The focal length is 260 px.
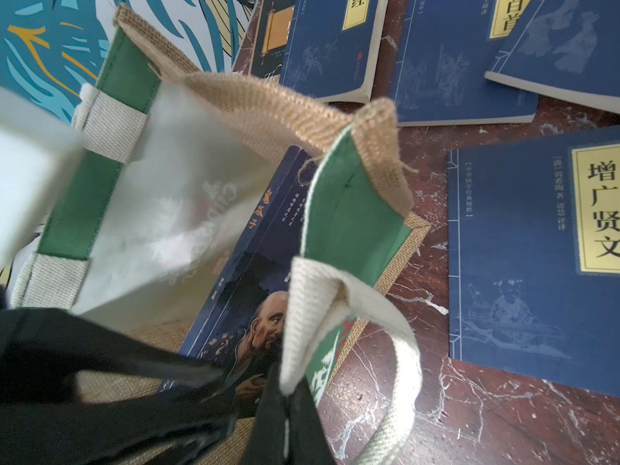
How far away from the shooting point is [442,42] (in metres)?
0.291

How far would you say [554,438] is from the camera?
225mm

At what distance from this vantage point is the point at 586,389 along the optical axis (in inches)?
8.74

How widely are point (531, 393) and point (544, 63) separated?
0.843ft

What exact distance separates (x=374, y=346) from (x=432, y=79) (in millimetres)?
272

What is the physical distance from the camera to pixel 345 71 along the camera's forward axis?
0.314 metres

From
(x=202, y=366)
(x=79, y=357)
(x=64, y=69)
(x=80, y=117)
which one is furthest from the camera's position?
(x=64, y=69)

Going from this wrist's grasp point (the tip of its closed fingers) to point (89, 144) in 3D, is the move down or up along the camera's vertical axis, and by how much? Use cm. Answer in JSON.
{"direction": "up", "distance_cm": 10.4}

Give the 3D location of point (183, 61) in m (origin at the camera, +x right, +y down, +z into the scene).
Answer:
(-0.084, -0.105, 0.164)

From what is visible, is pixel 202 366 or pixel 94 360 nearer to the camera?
pixel 94 360

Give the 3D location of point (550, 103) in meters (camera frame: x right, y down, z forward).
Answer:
(0.213, -0.108, 0.255)

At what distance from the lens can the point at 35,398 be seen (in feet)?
0.282

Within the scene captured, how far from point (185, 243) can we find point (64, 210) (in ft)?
0.324

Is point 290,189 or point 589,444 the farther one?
point 589,444

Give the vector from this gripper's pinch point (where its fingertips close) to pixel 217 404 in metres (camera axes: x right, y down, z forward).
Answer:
(-0.029, 0.016, 0.008)

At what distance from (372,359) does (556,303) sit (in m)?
0.159

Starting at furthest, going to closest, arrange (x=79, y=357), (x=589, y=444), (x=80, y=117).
(x=589, y=444)
(x=80, y=117)
(x=79, y=357)

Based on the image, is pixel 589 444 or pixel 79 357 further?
pixel 589 444

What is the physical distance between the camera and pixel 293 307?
0.254 ft

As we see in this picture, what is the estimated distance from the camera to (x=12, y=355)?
7.8 cm

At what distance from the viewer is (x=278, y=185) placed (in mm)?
173

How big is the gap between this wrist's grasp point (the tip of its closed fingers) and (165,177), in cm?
17.8

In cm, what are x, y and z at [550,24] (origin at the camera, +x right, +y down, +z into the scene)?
(20.4, -16.7, 24.4)

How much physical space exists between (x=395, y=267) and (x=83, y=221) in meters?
0.280

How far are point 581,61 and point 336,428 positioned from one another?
383 mm

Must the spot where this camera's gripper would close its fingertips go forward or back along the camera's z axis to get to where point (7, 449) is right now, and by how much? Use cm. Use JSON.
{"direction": "back", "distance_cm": 3.8}

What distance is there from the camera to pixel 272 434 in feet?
0.211
